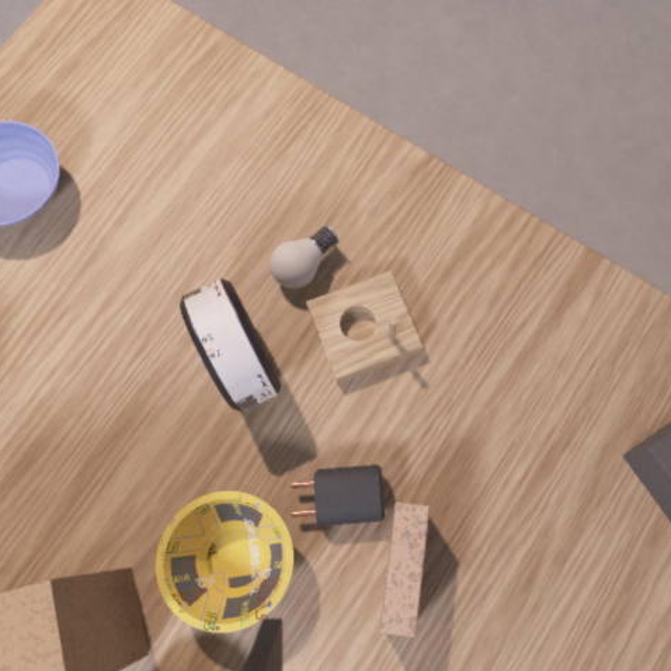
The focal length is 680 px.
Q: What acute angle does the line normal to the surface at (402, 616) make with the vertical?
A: 0°
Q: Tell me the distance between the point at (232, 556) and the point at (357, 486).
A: 3.8 in
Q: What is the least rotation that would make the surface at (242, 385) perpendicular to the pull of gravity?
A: 55°
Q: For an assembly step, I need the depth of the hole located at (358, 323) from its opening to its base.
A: 0.5 in
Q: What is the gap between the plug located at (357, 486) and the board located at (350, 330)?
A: 2.4 in
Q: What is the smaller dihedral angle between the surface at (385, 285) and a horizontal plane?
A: 0°
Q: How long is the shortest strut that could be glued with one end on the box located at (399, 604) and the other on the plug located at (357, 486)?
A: 0.2 in
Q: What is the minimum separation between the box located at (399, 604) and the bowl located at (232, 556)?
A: 2.3 in
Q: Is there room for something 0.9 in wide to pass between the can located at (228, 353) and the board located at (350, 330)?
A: yes
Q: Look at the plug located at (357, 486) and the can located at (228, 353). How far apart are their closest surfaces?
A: 2.2 in
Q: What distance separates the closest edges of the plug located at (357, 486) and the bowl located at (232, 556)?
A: 0.5 in
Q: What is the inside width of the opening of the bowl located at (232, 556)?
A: 3.0 in
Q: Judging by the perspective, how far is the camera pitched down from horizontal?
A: 73°
